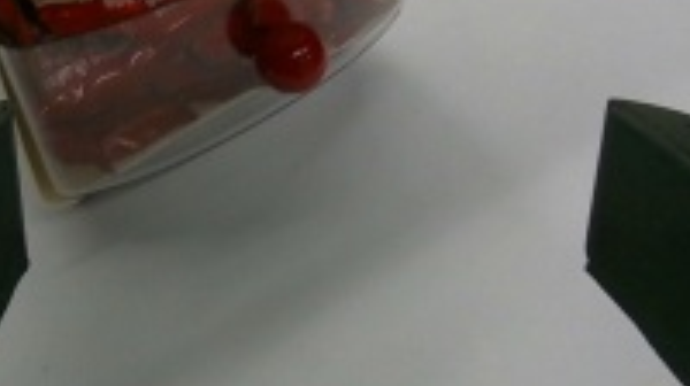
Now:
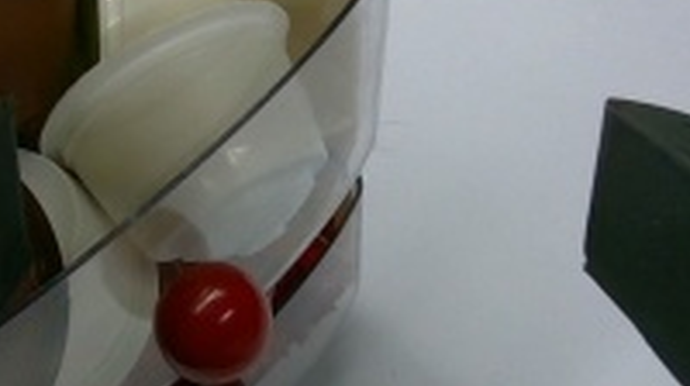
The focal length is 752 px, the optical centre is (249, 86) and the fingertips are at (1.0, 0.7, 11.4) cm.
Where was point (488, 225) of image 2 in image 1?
[523, 15]
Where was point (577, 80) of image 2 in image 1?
out of view
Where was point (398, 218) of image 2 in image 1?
out of view
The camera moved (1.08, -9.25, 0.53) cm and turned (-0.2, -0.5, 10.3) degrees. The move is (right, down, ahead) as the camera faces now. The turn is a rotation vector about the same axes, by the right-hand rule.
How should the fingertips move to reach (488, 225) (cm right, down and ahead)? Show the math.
Same point in image 1: (523, 15)
Lens distortion: small
Without the rotation = (523, 15) rotated by (0.2, 0.5, -10.3) degrees = (513, -36)
Shift in y = -36 - 225 = -261 px
Pixels from centre = -36 - 86 = -122 px
Depth = (focal length * move down - pixels from centre * move ahead) / shift = (752 * (-9.25) - (-122) * 0.53) / (-261) = (-6956 - (-64.66)) / (-261) = -6891.34 / (-261) = 26.4 cm
Right of the camera = (x - centre x) * depth / focal length = (488 - 249) * 26.4 / 752 = 8.4 cm
Down from the camera = (y - centre y) * depth / focal length = (225 - 86) * 26.4 / 752 = 4.9 cm
From the fingertips = (right, down, depth) - fingertips = (8.4, 4.9, 26.4) - (1.0, 0.7, 11.4) = (7.4, 4.2, 15.0) cm
Between the fingers? no
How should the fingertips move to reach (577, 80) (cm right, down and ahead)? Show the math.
Same point in image 1: out of view, so can't triangulate
Depth by eye ~ 29.6 cm
Right of the camera = (x - centre x) * depth / focal length = (577 - 249) * 29.6 / 752 = 12.9 cm
Down from the camera = (y - centre y) * depth / focal length = (80 - 86) * 29.6 / 752 = -0.2 cm
From the fingertips = (right, down, depth) - fingertips = (12.9, -0.2, 29.6) - (1.0, 0.7, 11.4) = (11.9, -0.9, 18.2) cm
Between the fingers? no
